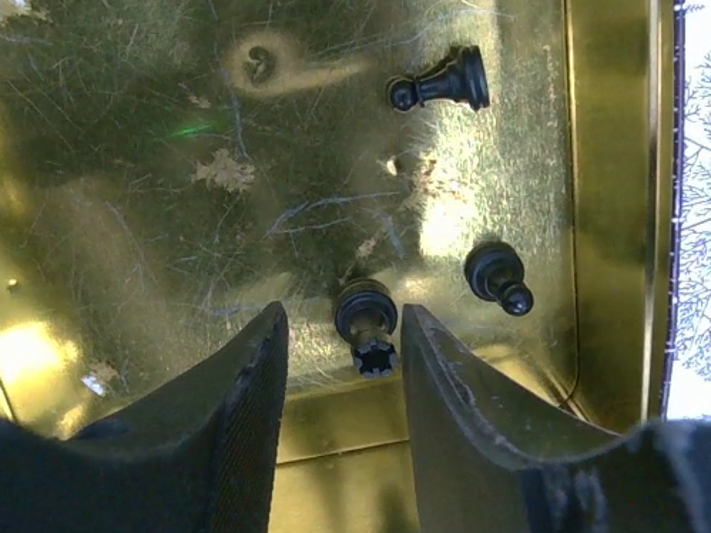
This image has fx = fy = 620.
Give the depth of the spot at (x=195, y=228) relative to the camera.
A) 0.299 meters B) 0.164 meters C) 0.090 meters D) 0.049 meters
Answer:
B)
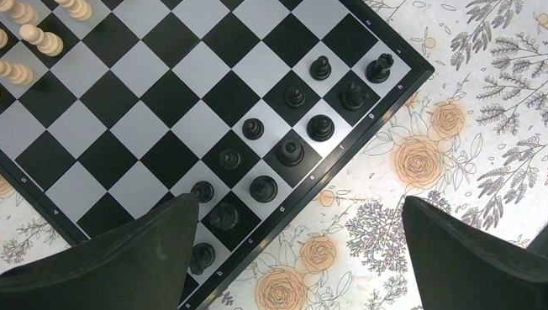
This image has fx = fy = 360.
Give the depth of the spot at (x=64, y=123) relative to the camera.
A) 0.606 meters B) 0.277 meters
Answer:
B)
